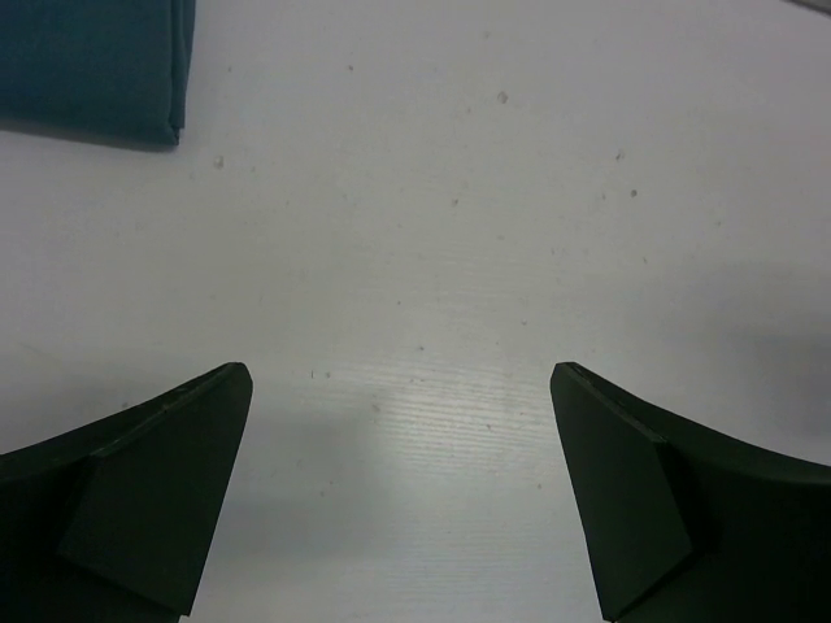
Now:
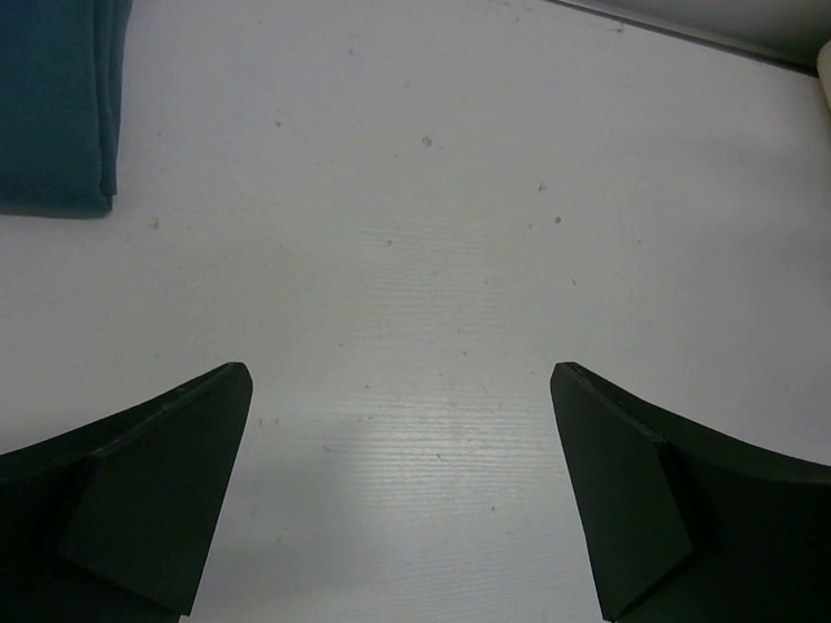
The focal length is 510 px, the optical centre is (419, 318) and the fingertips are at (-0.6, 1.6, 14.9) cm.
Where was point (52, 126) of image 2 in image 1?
[126, 51]
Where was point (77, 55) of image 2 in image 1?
out of view
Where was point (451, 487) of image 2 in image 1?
[498, 459]
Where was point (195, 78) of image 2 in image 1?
[269, 11]
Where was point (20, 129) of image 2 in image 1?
[94, 52]
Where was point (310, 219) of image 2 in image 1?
[376, 171]
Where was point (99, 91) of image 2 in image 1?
[174, 18]
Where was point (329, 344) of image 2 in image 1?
[386, 302]
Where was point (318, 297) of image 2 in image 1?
[379, 253]
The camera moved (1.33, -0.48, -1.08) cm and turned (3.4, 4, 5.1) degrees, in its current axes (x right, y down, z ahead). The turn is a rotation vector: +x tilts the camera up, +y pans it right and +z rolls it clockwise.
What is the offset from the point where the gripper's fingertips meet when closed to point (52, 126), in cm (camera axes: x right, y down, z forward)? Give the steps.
In image 1: (126, 51)
Lens distortion: small
Corrected for the turn = (126, 51) rotated by (-3.4, -4, -5.1) degrees = (64, 106)
Parallax in y = 106 - 126 = -20 px
Pixels from centre = 106 - 318 = -212 px
Depth = (focal length · move down - pixels from centre · move ahead) / parallax = (510 · (-0.48) - (-212) · (-1.08)) / (-20) = (-244.8 - 228.96) / (-20) = -473.76 / (-20) = 23.7 cm
Right of the camera ≈ -17.3 cm
Down from the camera ≈ -9.1 cm
From the fingertips = (right, down, depth) - fingertips = (-17.3, -9.1, 23.7) - (-0.6, 1.6, 14.9) = (-16.7, -10.7, 8.8) cm
Between the fingers? no
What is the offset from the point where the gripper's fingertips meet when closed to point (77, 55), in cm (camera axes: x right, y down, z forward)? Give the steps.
In image 1: out of view, so can't triangulate
Depth ≈ 25.4 cm
Right of the camera ≈ -17.3 cm
Down from the camera ≈ -13.3 cm
From the fingertips = (right, down, depth) - fingertips = (-17.3, -13.3, 25.4) - (-0.6, 1.6, 14.9) = (-16.7, -14.9, 10.5) cm
Between the fingers? no
